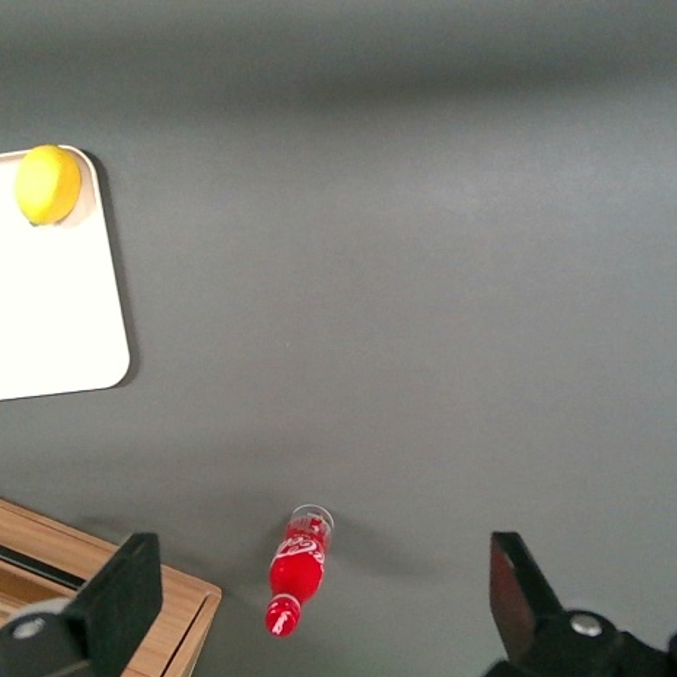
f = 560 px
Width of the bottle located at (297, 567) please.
5.0 cm
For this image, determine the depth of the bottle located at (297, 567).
54.5 cm
